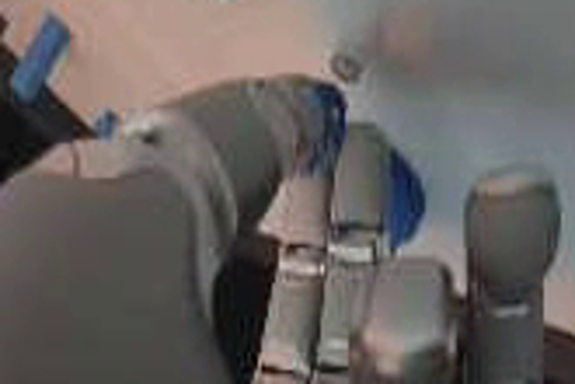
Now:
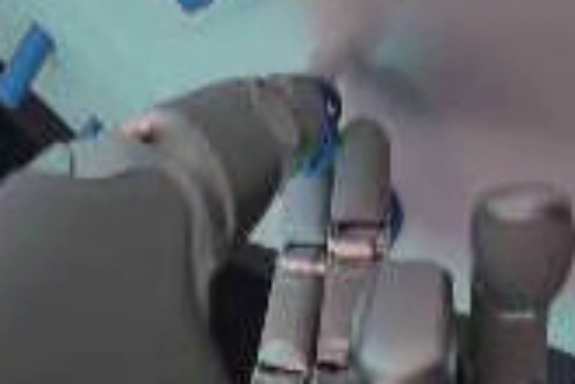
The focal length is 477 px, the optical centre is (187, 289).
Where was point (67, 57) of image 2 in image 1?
[84, 49]
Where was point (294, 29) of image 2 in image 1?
[320, 14]
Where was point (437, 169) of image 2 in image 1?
[461, 155]
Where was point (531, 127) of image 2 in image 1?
[558, 111]
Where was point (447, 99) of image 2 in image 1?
[474, 84]
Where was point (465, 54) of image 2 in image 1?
[493, 37]
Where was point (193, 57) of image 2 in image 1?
[214, 46]
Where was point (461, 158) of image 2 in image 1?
[487, 144]
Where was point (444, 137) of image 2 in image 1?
[469, 123]
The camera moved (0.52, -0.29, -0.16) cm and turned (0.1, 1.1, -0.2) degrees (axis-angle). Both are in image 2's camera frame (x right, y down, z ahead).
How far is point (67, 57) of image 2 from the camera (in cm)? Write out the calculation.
Match in image 1: (84, 49)
Lens distortion: too large to triangulate
Estimated depth ≈ 25.9 cm
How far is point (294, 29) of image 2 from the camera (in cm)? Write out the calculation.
Match in image 1: (320, 14)
Lens distortion: too large to triangulate
Estimated depth ≈ 13.2 cm
